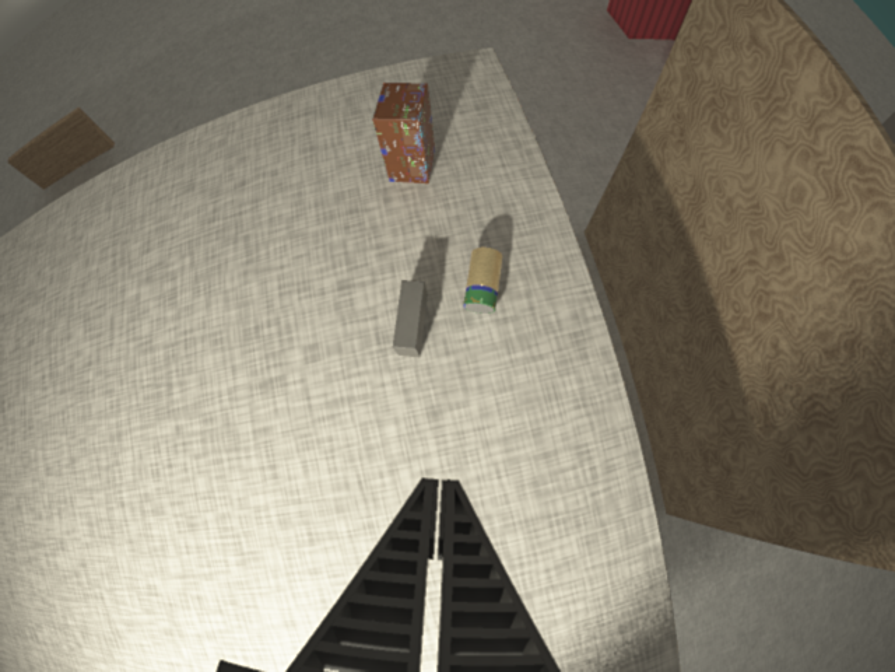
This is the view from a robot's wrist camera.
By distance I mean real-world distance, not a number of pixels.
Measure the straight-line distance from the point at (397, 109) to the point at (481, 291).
20.1 cm
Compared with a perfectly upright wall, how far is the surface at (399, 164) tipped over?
0°
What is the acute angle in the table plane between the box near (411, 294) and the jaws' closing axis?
88°
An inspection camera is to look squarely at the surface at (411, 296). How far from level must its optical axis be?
90°
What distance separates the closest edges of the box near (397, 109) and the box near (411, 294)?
14.0 cm
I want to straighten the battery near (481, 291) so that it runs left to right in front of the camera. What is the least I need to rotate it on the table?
81°
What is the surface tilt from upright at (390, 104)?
90°
